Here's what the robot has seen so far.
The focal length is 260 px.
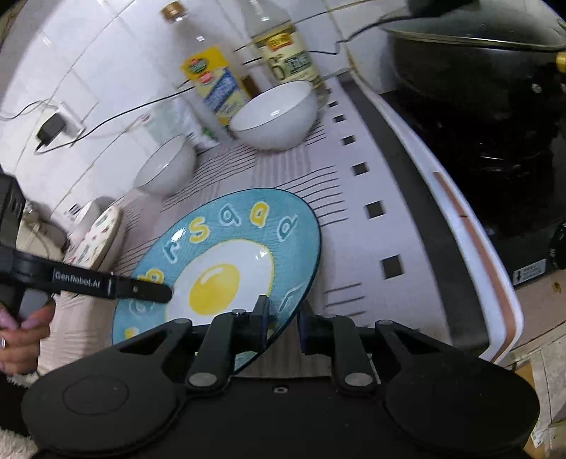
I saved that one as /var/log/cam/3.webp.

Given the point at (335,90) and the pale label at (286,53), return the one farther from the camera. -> the point at (335,90)
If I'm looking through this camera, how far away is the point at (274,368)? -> about 17.1 centimeters
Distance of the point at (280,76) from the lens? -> about 30.5 centimeters
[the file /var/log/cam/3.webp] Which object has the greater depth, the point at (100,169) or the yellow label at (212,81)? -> the point at (100,169)
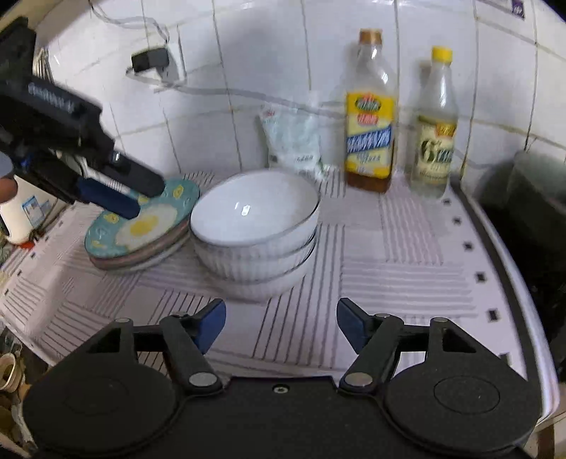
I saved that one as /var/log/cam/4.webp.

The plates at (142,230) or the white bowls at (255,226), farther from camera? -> the plates
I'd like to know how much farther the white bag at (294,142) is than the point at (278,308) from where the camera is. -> about 14.0 centimeters
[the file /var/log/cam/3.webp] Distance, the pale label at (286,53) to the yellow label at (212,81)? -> about 11.2 centimeters
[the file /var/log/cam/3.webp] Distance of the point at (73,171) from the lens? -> about 50.1 centimeters
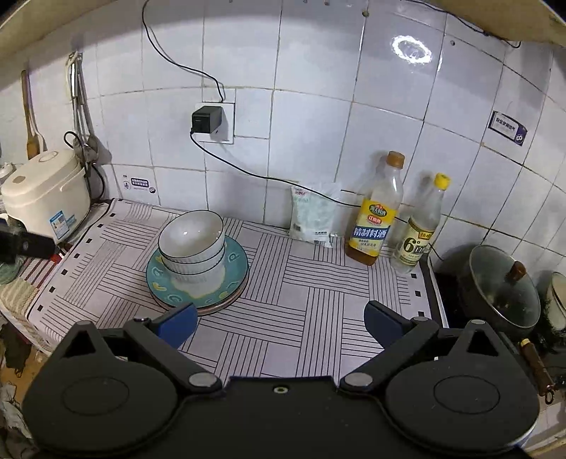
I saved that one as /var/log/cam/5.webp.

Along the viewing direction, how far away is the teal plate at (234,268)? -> about 49.9 centimeters
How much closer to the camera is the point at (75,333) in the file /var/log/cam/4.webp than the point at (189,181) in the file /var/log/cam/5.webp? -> 36.5 centimeters
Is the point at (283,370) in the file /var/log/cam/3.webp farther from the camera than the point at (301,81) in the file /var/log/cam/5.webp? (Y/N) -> N
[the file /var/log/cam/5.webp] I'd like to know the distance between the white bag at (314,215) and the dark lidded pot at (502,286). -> about 51.9 centimeters
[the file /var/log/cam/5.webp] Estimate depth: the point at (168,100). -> about 47.1 centimeters
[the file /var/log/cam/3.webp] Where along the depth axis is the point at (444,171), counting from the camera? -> about 18.7 centimeters
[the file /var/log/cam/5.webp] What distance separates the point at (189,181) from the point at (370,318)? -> about 58.8 centimeters
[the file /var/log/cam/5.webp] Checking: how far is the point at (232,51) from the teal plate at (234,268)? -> about 42.7 centimeters
